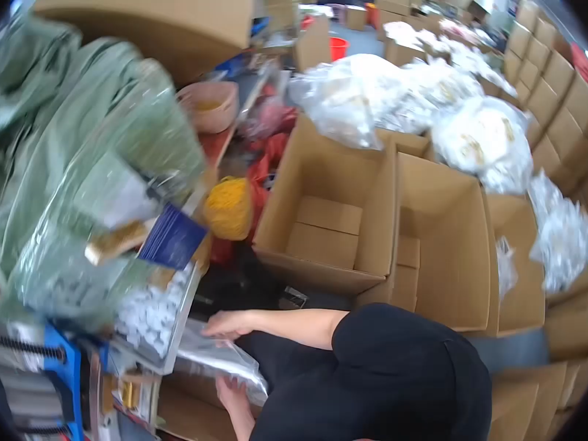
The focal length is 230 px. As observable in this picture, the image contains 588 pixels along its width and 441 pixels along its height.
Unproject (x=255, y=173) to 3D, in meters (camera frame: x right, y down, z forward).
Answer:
(-0.164, -0.198, 0.942)

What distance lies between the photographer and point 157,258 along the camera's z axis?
269mm

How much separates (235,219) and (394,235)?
0.418m

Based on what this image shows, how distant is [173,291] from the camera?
0.404 meters

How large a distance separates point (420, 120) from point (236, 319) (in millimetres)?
938

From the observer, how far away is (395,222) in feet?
1.948

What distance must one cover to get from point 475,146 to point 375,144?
429mm

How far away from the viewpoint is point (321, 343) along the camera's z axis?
0.362 metres

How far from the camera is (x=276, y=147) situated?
1.057 metres

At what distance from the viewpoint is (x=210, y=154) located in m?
0.653

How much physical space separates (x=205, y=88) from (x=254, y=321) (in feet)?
2.380

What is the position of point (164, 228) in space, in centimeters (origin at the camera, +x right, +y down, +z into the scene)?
(-16.8, 1.1, 26.0)

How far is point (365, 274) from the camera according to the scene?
532mm

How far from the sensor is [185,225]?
0.301 m

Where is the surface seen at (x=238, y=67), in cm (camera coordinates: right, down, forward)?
(-24.1, -68.0, 81.4)

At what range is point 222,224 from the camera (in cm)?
40.7

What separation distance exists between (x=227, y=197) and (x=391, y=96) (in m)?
0.732
